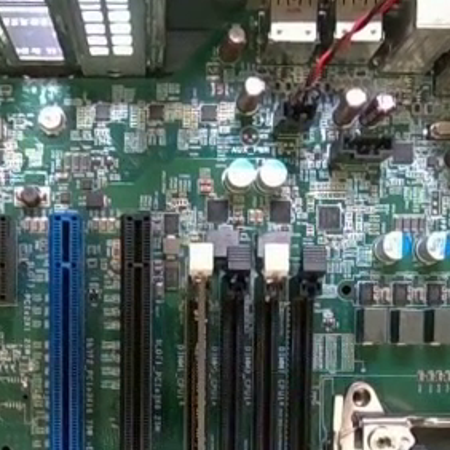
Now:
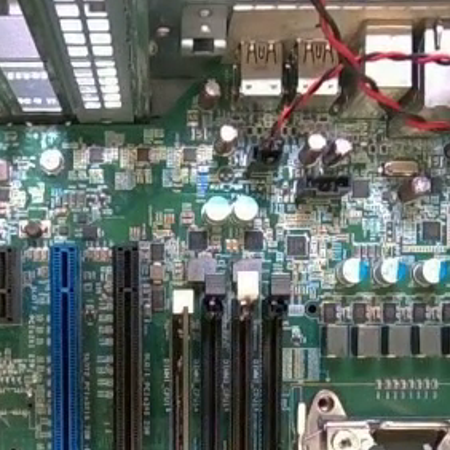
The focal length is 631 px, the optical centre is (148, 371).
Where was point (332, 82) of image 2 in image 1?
[375, 26]
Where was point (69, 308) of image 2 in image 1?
[71, 286]
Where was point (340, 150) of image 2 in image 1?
[382, 107]
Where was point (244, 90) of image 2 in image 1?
[274, 35]
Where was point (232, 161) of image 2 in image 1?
[257, 121]
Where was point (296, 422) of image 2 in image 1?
[327, 417]
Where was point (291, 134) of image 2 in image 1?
[324, 91]
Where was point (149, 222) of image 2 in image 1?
[162, 190]
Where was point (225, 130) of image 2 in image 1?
[251, 82]
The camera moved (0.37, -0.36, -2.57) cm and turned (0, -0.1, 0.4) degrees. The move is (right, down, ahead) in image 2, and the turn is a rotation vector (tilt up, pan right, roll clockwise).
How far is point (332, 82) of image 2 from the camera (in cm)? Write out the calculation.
Match in image 1: (375, 26)
Lens distortion: too large to triangulate
Depth by eye ~ 19.3 cm
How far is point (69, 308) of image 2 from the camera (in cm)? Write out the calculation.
Match in image 1: (71, 286)
Lens distortion: small
Without the rotation = (71, 286) rotated by (0, 0.1, -0.4) degrees = (72, 287)
Shift in y = 287 - 308 = -21 px
Pixels from centre = 287 - 371 = -84 px
Depth = (focal length * move down - pixels from centre * move ahead) / shift = (631 * (-0.36) - (-84) * (-2.57)) / (-21) = (-227.16 - 215.88) / (-21) = -443.04 / (-21) = 21.1 cm
